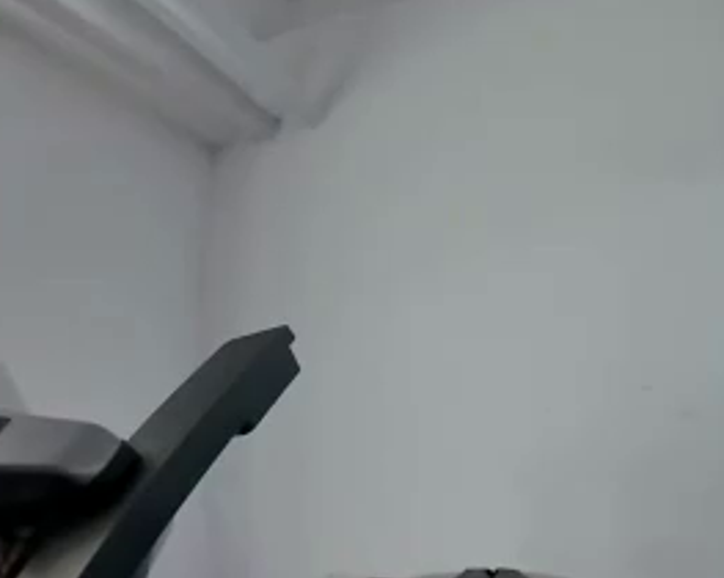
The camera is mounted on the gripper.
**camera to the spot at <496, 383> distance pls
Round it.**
It's 1.11 m away.

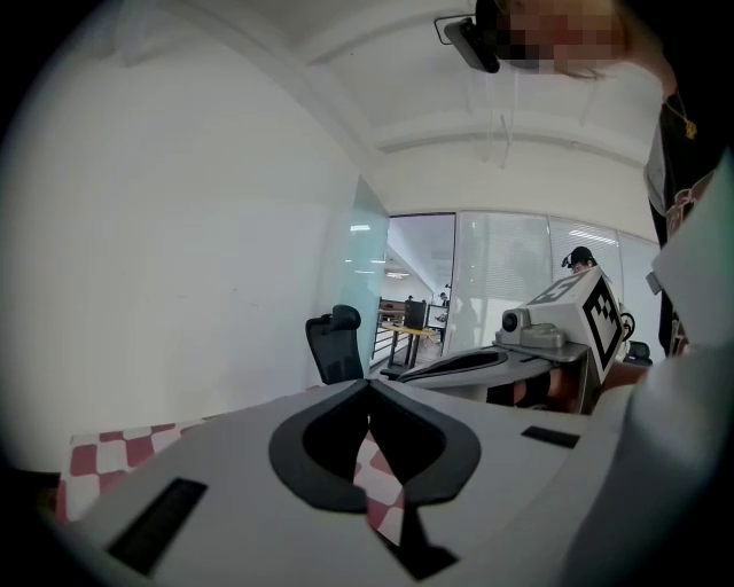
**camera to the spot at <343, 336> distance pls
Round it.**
It's 1.16 m away.

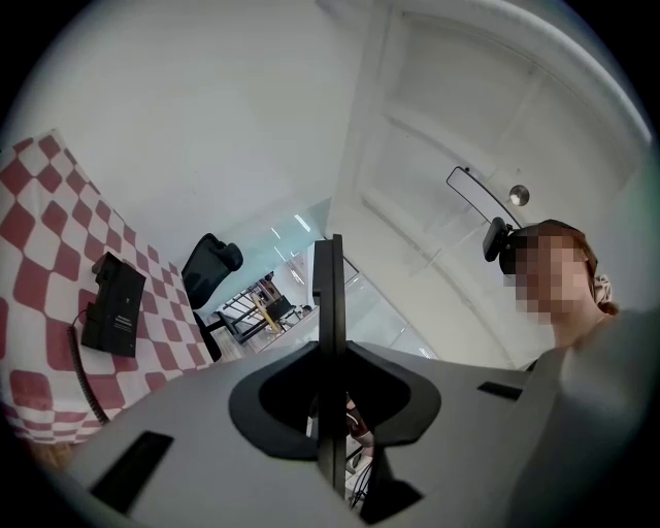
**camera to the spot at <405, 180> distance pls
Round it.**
It's 2.02 m away.

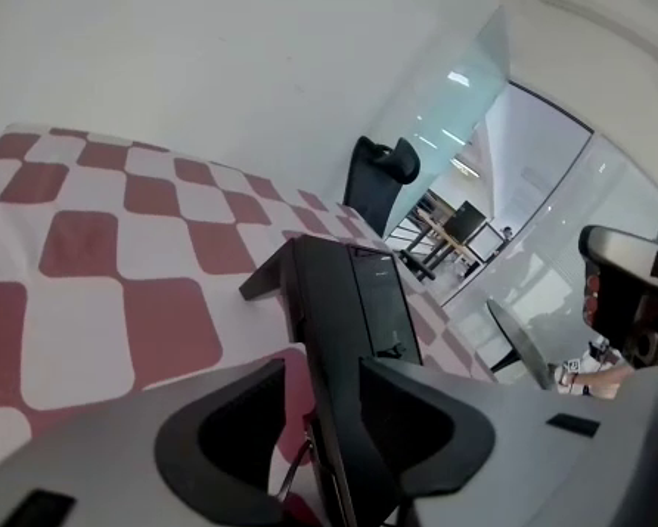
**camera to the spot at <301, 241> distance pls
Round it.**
It's 0.13 m away.

